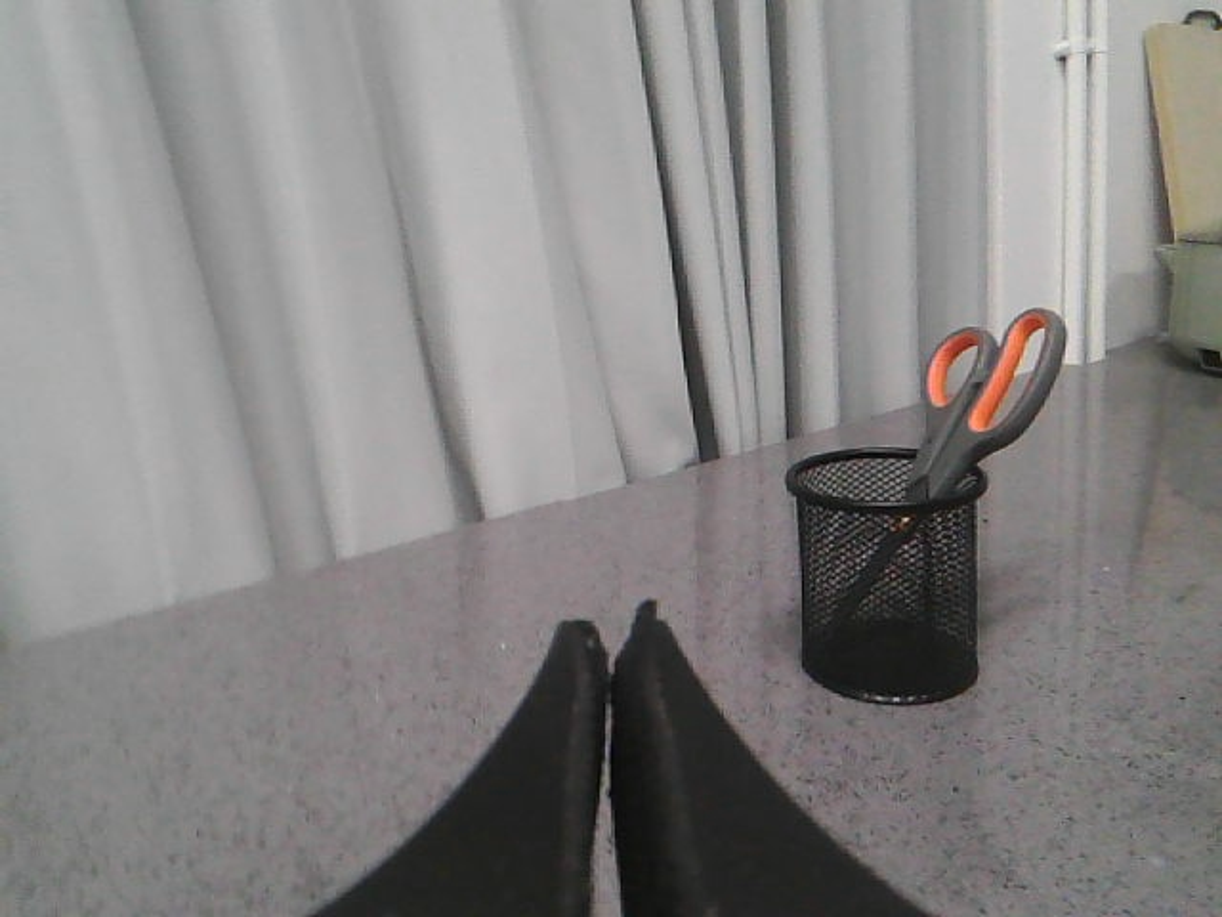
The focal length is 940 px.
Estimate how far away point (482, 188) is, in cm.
66.3
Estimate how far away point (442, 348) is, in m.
0.69
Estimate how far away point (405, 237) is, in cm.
66.6
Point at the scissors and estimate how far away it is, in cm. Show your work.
Location: (965, 430)
Opposite edges: (924, 396), (1035, 416)
Apparent size = √((1035 - 924)² + (416 - 396)²) = 113 px
True size ≈ 5.6 cm
Distance = focal length × true size / apparent size = 940 × 5.6 / 113 = 46.6 cm
